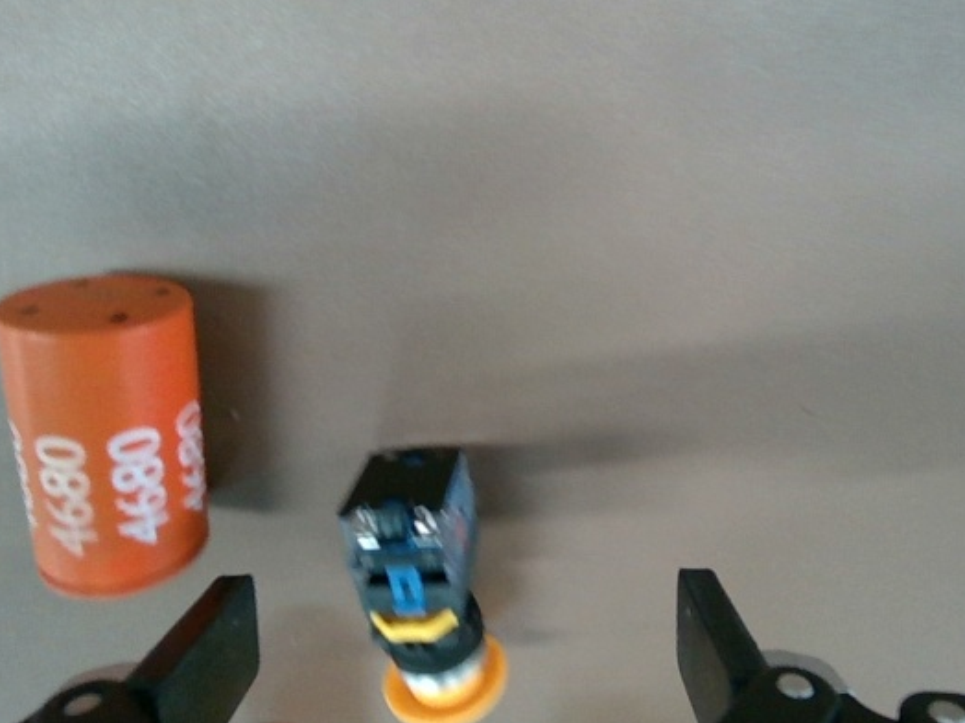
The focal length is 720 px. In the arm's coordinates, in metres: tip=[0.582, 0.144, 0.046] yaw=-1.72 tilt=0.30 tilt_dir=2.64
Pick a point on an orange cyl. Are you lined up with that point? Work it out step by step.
Orange cyl: at (98, 365)
Where the gripper would land: (500, 458)
Offset right in the image ~ -0.093 m
Offset up in the image ~ 0.047 m
Image right, in the arm's axes = (cos(yaw), sin(yaw)) = (cos(-1.72), sin(-1.72)) = (-0.149, -0.989)
Image up, in the arm's axes = (-sin(yaw), cos(yaw)) = (0.989, -0.149)
Move = offset right * image right + offset up * image up = -0.093 * (-0.149, -0.989) + 0.047 * (0.989, -0.149) = (0.060, 0.085) m
Goal = tip + move = (0.582, 0.144) + (0.060, 0.085) = (0.642, 0.229) m
Length of the move = sqrt(0.060**2 + 0.085**2) = 0.104 m
Lined up (within 0.02 m)? 0.104 >= 0.02, so no
